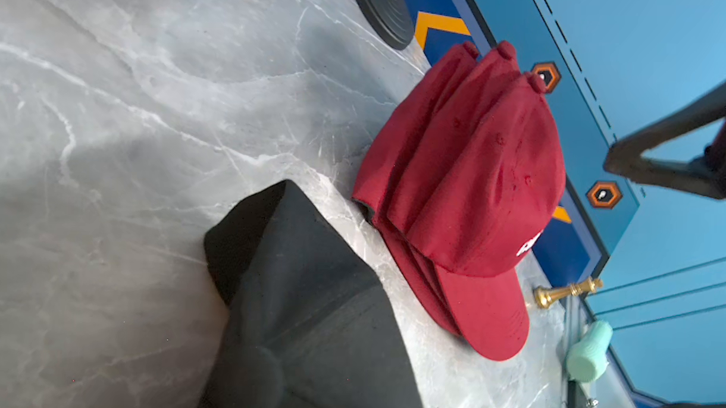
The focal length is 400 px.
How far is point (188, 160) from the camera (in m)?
0.226
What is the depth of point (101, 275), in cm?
17.4
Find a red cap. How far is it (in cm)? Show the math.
Location: (458, 187)
Endpoints: (362, 166), (552, 214)
Size in pixels = sqrt((552 - 362)^2 + (214 - 166)^2) = 196 px
Actual size ≈ 15.7 cm
Depth = focal length * actual size / size in pixels = 400 * 15.7 / 196 = 32.0 cm
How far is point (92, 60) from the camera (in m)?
0.205
